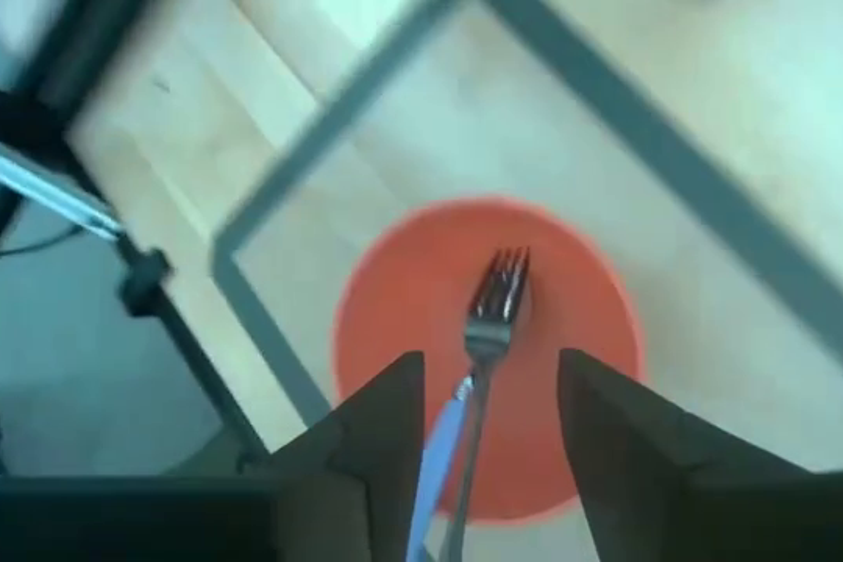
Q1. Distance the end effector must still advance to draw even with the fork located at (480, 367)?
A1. 0.13 m

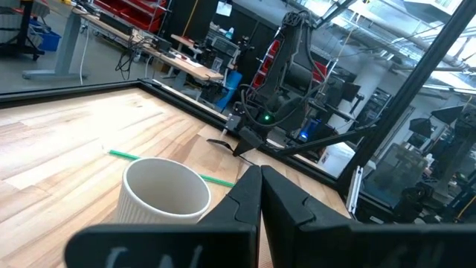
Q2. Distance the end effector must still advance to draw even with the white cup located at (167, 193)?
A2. 0.13 m

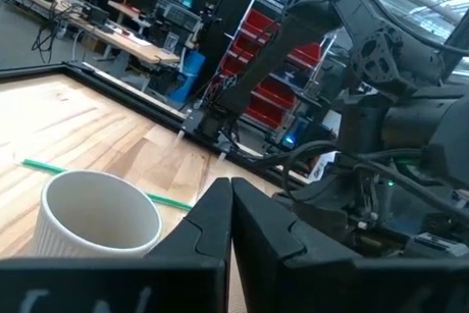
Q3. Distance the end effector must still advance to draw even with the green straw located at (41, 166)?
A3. 0.28 m

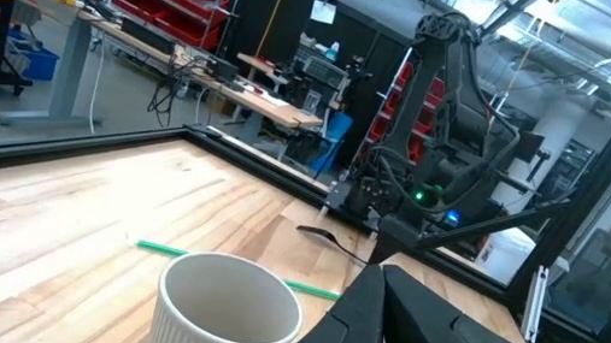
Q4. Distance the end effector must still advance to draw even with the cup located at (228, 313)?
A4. 0.13 m

